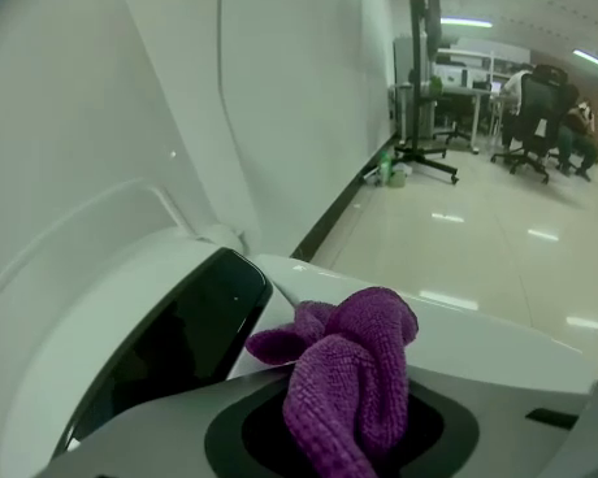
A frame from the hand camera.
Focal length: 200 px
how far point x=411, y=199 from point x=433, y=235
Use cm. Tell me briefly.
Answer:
~38.4 centimeters
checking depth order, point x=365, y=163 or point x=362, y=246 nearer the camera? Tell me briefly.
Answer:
Point x=362, y=246.
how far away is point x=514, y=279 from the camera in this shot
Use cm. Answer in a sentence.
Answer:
I'd estimate 46.7 centimeters.
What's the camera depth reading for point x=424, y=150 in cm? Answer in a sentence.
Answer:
The depth is 151.4 centimeters.
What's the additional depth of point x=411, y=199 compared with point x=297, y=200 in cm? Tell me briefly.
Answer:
37.2 centimeters.
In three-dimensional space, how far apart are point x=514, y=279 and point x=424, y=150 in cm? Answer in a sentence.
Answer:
The distance is about 147.3 centimeters.
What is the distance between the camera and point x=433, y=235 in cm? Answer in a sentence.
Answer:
I'd estimate 79.2 centimeters.
